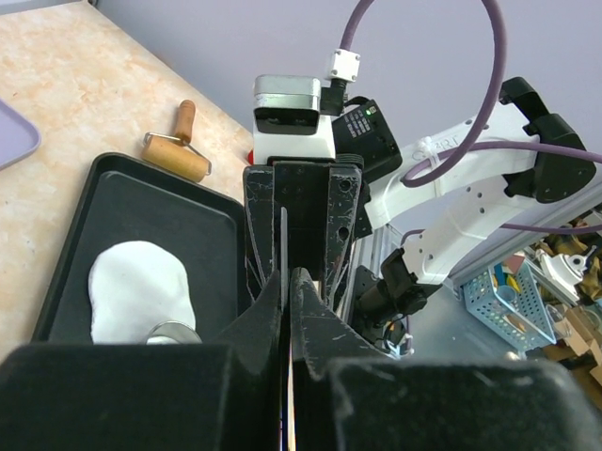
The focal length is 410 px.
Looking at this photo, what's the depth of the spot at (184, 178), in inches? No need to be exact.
about 24 in

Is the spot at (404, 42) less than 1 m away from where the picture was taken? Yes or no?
yes

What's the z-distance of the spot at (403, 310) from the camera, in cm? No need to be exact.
about 65 cm

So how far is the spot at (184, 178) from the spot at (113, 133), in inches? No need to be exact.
about 5 in

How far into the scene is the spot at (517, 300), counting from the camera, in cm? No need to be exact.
about 113 cm

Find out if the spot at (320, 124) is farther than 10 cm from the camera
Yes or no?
yes

